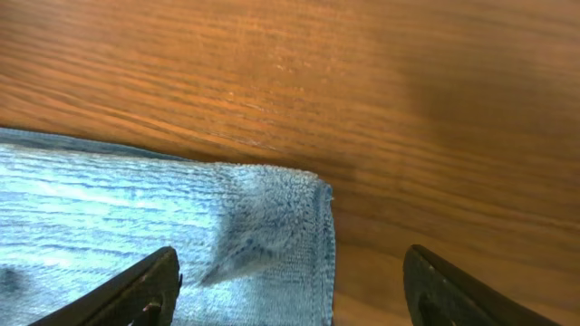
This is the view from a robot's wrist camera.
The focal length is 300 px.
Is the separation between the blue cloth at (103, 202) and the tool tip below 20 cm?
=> yes
